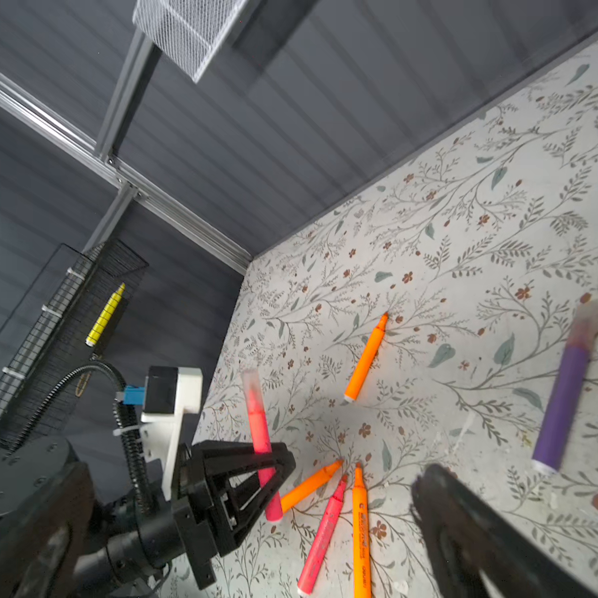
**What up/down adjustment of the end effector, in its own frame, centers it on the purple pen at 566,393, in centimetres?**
9.6 cm down

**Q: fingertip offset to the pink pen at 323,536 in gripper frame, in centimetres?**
7.9 cm right, then 30.3 cm down, then 15.3 cm forward

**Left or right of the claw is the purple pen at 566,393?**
right

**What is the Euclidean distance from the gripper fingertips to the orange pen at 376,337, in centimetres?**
38.4 cm

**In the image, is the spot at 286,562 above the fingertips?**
no

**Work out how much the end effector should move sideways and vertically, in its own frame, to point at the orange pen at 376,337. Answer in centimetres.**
16.6 cm right, then 16.2 cm down

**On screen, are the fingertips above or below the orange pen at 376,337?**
below

